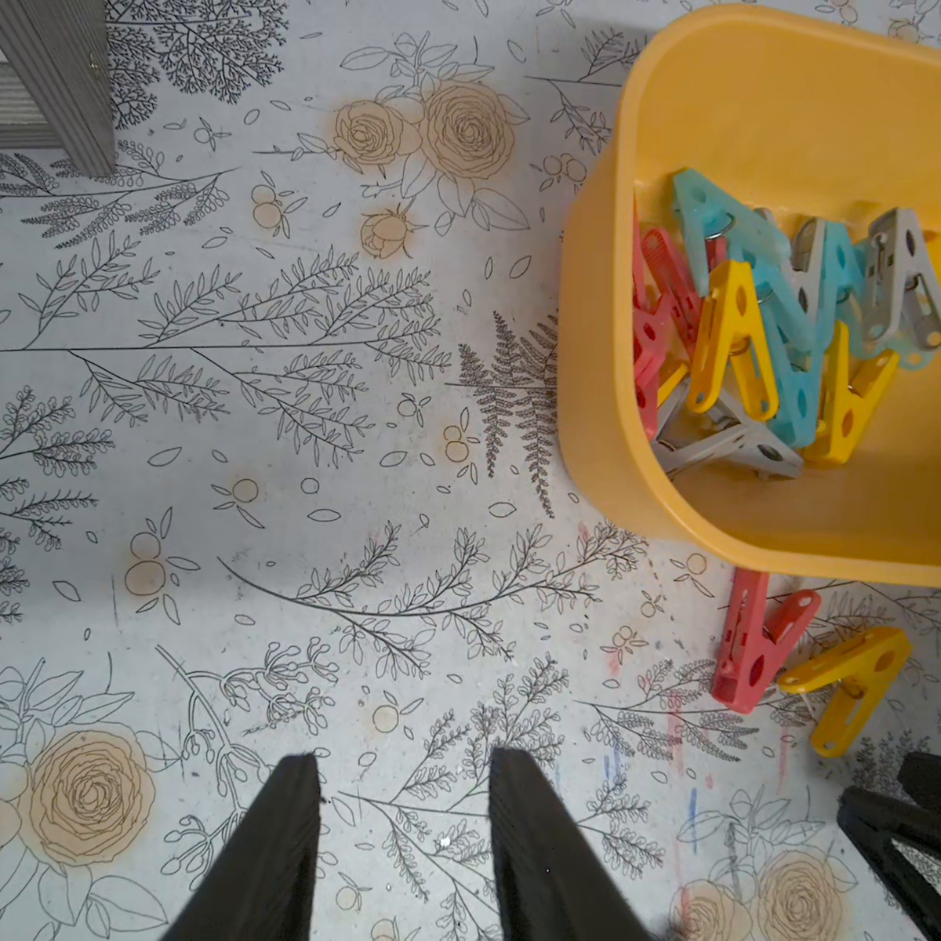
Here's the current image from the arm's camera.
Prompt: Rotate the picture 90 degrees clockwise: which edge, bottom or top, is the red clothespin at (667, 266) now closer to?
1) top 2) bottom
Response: 2

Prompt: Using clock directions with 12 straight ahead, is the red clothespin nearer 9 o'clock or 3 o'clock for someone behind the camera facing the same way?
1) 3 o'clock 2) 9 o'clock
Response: 1

